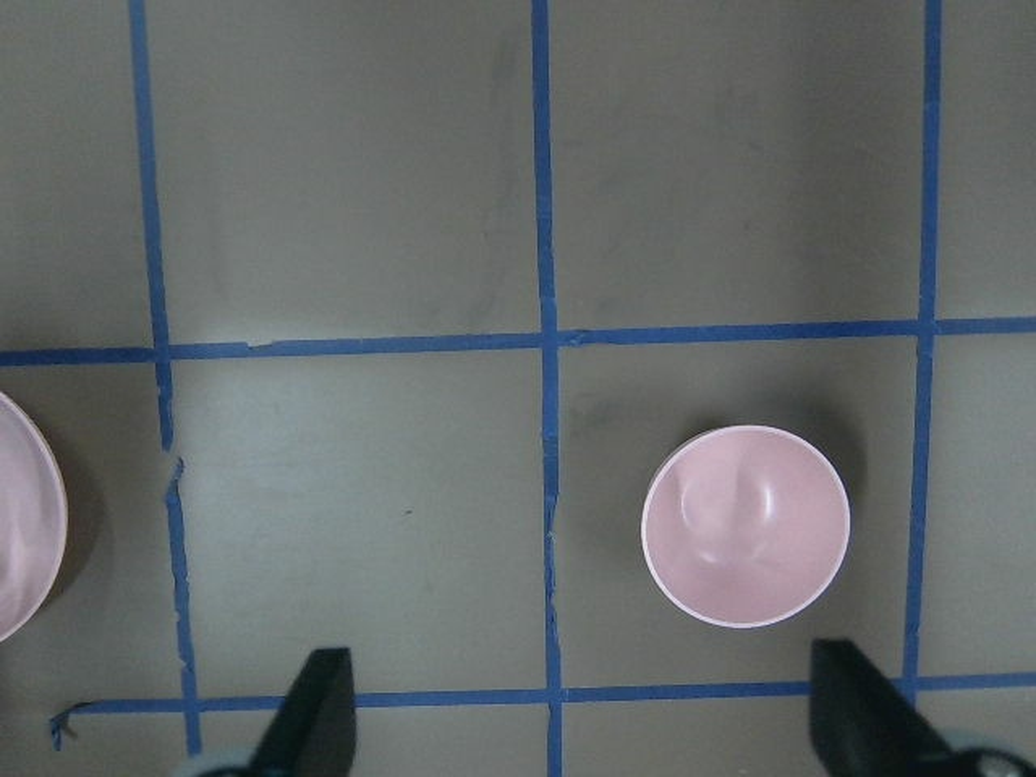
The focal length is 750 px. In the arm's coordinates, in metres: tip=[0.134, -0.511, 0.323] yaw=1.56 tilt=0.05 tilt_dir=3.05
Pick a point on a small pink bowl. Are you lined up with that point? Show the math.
Small pink bowl: pixel (747, 509)
Where the gripper would land: (542, 453)
Gap right in the image: about 0.131 m
Gap up in the image: about -0.038 m
Image right, in the arm's axes = (cos(yaw), sin(yaw)) = (cos(1.56), sin(1.56)) = (0.011, 1.000)
Image up, in the arm's axes = (-sin(yaw), cos(yaw)) = (-1.000, 0.011)
Move = gap right * image right + gap up * image up = 0.131 * (0.011, 1.000) + (-0.038) * (-1.000, 0.011) = (0.039, 0.131) m
Target = tip + move = (0.134, -0.511) + (0.039, 0.131) = (0.173, -0.380) m
Length of the move = sqrt(0.039^2 + 0.131^2) = 0.137 m
Lined up (within 0.02 m)? 0.137 >= 0.02, so no
